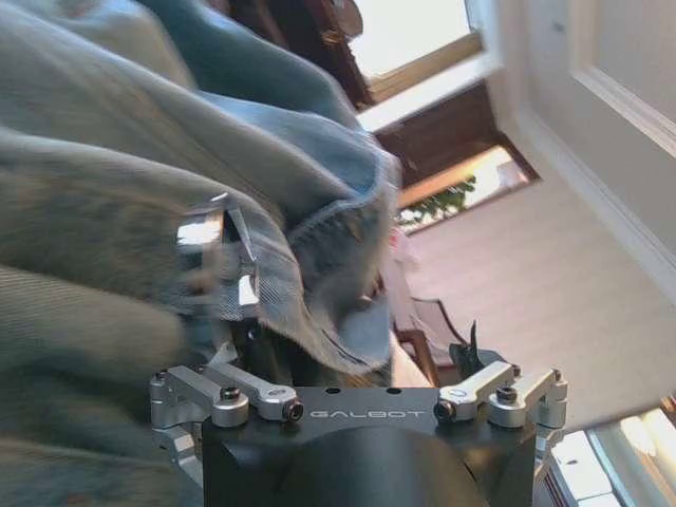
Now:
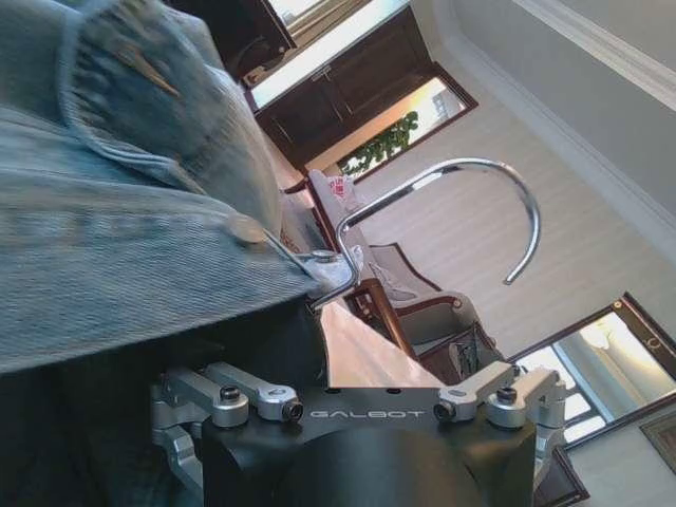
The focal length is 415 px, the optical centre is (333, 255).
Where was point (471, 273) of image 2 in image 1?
[512, 342]
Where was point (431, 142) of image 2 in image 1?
[489, 208]
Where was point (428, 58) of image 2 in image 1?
[494, 127]
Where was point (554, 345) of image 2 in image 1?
[588, 432]
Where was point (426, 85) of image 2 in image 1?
[489, 151]
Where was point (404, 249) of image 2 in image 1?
[446, 307]
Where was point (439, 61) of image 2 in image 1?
[505, 132]
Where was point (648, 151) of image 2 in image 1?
out of view
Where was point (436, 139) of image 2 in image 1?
[495, 207]
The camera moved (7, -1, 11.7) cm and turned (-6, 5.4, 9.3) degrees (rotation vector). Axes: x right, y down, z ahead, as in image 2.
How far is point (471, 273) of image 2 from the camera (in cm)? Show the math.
Same point in image 1: (512, 342)
Lens distortion: small
With the camera's turn undone = (512, 342) rotated by (6, -5.4, -9.3) degrees = (473, 270)
Parallax in y = 270 − 273 = -3 px, too small to triangulate
Estimated depth ≈ 348.9 cm
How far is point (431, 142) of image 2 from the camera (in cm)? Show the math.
Same point in image 1: (489, 208)
Lens distortion: small
With the camera's turn undone = (489, 208) rotated by (6, -5.4, -9.3) degrees = (436, 144)
Parallax in x = 436 − 431 = 5 px, too small to triangulate
Estimated depth ≈ 422.3 cm
